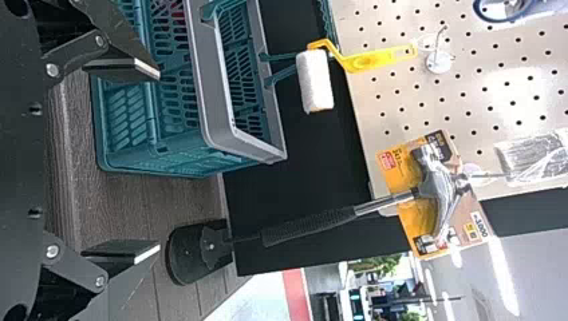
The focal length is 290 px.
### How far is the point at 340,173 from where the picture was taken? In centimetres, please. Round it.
47 centimetres

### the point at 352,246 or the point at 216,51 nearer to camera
the point at 216,51

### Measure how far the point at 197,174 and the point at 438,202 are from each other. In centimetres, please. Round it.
33 centimetres

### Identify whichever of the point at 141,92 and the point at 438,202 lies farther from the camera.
the point at 438,202

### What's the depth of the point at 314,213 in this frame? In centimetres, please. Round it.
48 centimetres

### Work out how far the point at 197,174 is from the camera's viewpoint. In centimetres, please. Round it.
44 centimetres

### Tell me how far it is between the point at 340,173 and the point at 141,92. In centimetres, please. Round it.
31 centimetres

